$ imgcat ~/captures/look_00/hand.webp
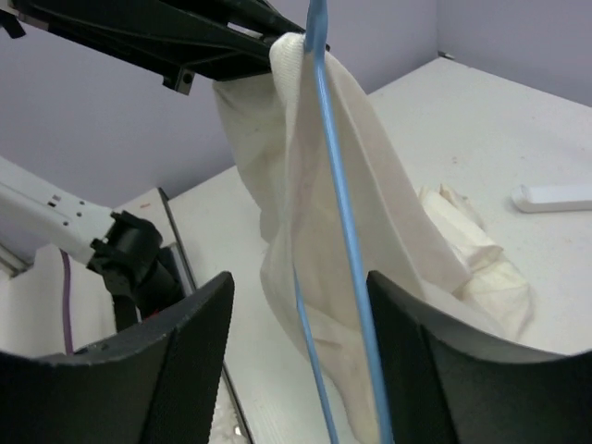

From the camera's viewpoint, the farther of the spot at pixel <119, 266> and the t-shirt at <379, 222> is the spot at pixel <119, 266>.
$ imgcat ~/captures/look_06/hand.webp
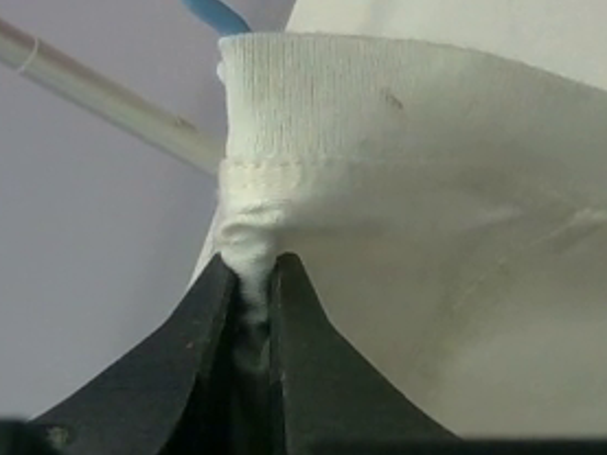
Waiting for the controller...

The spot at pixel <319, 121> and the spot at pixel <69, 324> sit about 61.1 centimetres from each other.
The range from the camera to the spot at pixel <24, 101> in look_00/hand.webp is 57.6 centimetres.
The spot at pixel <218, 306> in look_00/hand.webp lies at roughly 12.4 centimetres from the camera.
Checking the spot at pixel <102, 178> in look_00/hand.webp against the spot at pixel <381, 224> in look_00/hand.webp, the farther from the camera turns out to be the spot at pixel <102, 178> in look_00/hand.webp.
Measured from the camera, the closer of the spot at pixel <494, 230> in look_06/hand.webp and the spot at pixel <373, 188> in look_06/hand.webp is the spot at pixel <373, 188> in look_06/hand.webp.
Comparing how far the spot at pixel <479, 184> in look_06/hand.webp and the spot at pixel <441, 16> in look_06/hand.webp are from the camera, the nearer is the spot at pixel <479, 184> in look_06/hand.webp.
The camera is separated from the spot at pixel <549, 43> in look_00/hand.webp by 64.1 centimetres.
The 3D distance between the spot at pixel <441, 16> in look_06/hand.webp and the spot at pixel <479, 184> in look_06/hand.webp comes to 50.0 centimetres.
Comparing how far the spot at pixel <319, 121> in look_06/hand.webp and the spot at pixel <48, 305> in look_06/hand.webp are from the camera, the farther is the spot at pixel <48, 305> in look_06/hand.webp.
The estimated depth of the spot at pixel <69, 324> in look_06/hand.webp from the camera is 70.8 centimetres.
